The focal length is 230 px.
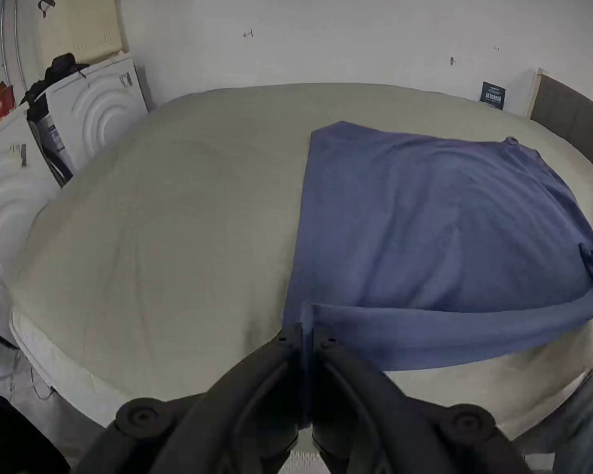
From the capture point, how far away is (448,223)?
0.23 metres

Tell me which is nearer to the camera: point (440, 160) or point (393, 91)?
point (440, 160)

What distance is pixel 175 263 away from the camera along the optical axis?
23.7cm

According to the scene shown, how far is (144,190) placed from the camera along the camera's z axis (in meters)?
0.35

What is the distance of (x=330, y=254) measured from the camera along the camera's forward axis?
0.732 feet

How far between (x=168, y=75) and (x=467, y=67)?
154.0 centimetres

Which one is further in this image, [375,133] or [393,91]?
[393,91]

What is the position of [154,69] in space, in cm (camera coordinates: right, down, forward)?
(-78.4, -89.1, 85.4)

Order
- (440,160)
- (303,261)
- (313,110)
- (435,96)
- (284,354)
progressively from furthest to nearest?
(435,96) > (313,110) > (440,160) > (303,261) > (284,354)

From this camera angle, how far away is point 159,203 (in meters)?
0.32

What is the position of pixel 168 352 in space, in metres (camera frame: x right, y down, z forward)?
(-0.118, 0.106, 0.171)

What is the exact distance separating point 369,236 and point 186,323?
0.20 m

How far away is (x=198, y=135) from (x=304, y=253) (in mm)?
438

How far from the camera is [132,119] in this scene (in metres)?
0.83

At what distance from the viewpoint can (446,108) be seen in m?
0.60

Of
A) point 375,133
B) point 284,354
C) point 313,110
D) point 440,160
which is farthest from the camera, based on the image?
point 313,110

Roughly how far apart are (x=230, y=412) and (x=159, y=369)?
16.8 cm

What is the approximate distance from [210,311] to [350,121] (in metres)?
0.47

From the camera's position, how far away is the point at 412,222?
235 millimetres

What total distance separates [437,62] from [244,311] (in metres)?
1.26

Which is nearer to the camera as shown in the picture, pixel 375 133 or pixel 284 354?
pixel 284 354

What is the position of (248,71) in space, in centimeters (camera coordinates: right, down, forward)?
(-24.0, -79.1, 89.0)

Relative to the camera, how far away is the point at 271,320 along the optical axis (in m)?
0.19
